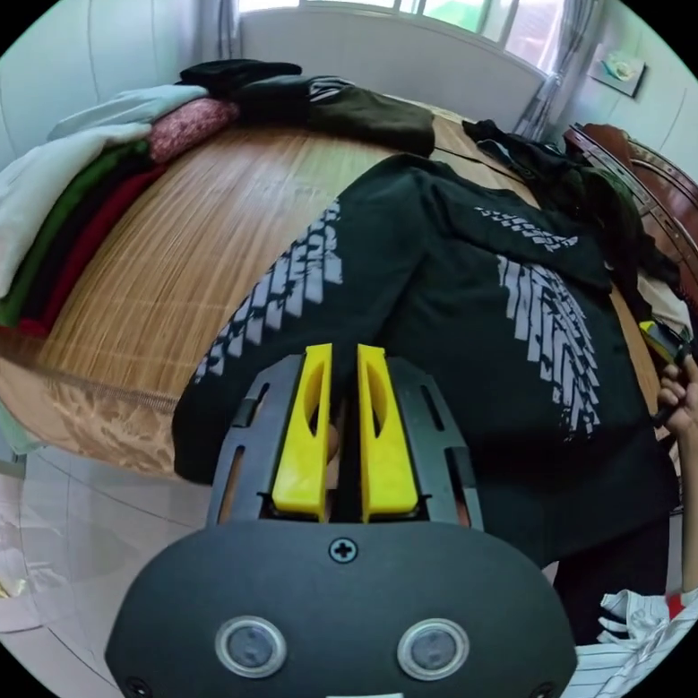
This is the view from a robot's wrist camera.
In this image, the depth of the spot at 465,428 is roughly 21.0 cm.
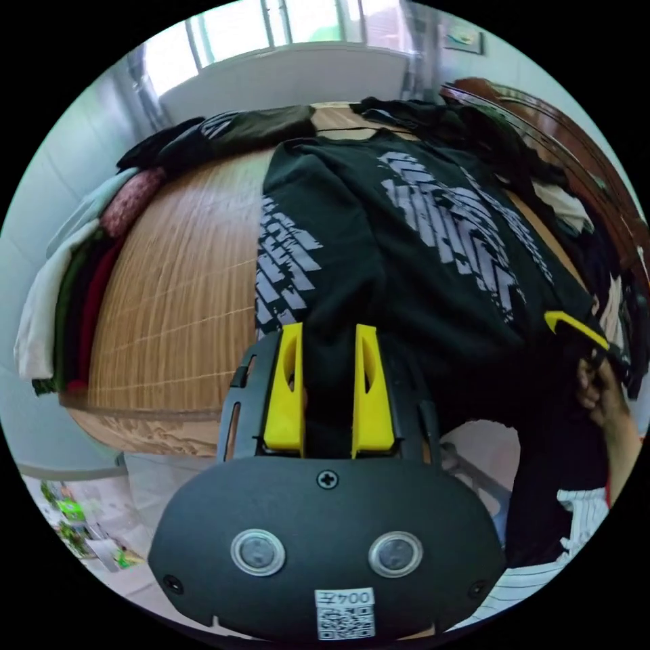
In this image, the depth of the spot at 305,468 is roughly 4.8 cm.
